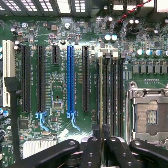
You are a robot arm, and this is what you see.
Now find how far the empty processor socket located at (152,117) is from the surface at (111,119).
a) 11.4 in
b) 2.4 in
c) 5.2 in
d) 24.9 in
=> b) 2.4 in
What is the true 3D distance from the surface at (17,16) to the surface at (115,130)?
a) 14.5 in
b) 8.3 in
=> b) 8.3 in
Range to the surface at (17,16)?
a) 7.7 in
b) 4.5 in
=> a) 7.7 in
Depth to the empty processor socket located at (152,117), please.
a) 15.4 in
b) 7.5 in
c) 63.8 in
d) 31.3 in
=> b) 7.5 in
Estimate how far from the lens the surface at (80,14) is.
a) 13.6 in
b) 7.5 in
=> b) 7.5 in
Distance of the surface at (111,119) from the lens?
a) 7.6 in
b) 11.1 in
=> a) 7.6 in
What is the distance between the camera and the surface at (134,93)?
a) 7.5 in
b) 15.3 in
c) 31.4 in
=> a) 7.5 in
